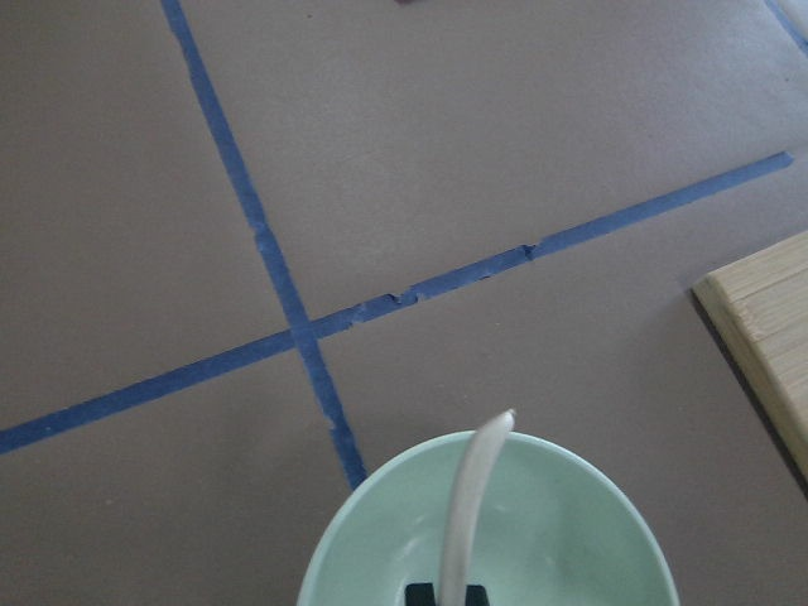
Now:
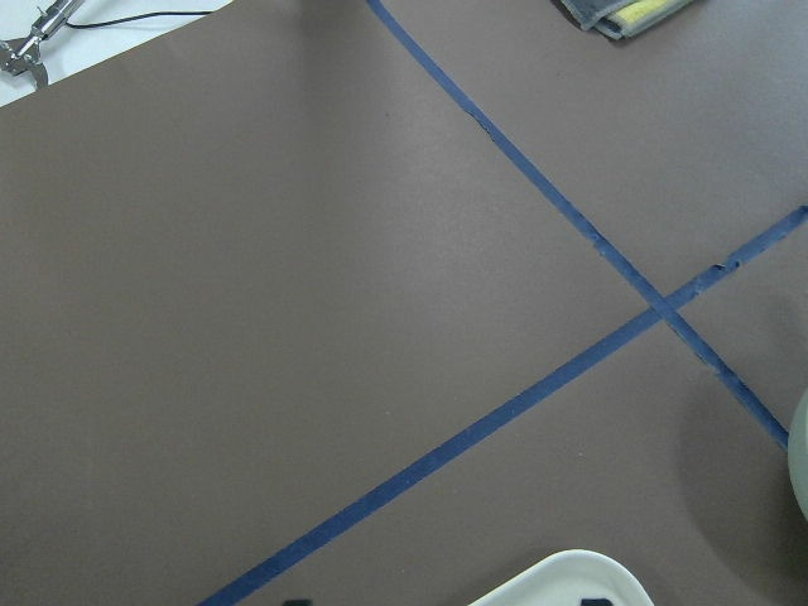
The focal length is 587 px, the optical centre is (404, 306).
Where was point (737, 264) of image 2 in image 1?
[417, 299]
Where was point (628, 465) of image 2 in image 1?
[167, 524]
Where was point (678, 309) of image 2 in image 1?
[320, 339]
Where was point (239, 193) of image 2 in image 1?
out of view
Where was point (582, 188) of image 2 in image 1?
[272, 163]
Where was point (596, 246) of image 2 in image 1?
[256, 239]
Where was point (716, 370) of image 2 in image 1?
[331, 425]
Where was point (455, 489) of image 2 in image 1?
out of view
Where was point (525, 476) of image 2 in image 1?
[29, 514]
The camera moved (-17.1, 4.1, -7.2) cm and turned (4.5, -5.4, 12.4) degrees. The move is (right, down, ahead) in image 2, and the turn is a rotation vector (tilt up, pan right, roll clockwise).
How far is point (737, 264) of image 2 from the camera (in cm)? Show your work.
In image 1: (417, 299)
Lens distortion: small
Without the rotation = (417, 299) rotated by (-4.5, 5.4, -12.4) degrees = (475, 336)
Shift in x = 475 - 737 = -262 px
Pixels from centre = 475 - 404 = 71 px
Depth = (focal length * move right - pixels from centre * move ahead) / shift = (587 * (-17.1) - 71 * (-7.2)) / (-262) = (-10037.7 - (-511.2)) / (-262) = -9526.5 / (-262) = 36.4 cm
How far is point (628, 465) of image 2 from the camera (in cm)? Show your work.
In image 1: (167, 524)
Lens distortion: small
Without the rotation = (167, 524) rotated by (-4.5, 5.4, -12.4) degrees = (278, 611)
Shift in x = 278 - 628 = -350 px
Pixels from centre = 278 - 404 = -126 px
Depth = (focal length * move right - pixels from centre * move ahead) / shift = (587 * (-17.1) - (-126) * (-7.2)) / (-350) = (-10037.7 - 907.2) / (-350) = -10944.9 / (-350) = 31.3 cm
